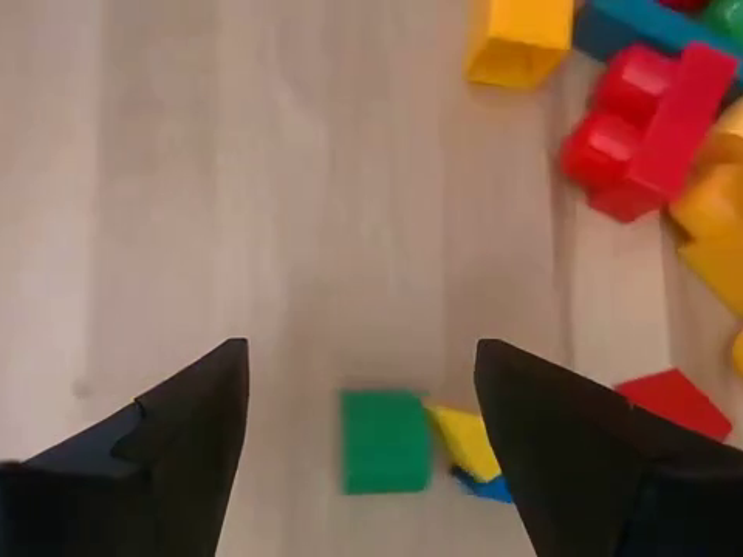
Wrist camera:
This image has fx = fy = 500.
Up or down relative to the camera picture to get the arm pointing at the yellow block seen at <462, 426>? down
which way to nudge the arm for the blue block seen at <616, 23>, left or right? right
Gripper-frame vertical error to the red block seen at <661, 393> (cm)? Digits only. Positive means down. 5.4
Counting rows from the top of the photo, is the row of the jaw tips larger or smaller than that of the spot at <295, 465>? smaller
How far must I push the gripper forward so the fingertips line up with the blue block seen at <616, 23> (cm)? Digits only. 12.5
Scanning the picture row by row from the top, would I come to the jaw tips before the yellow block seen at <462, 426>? yes
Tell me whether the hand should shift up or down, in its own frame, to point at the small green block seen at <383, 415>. down
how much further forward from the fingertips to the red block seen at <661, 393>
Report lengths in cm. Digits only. 7.5
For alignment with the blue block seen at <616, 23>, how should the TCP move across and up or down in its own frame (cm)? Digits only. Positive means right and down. 10.9, -8.5
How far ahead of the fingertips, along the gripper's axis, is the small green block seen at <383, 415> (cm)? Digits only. 5.9
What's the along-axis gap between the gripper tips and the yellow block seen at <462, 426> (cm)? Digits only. 5.4
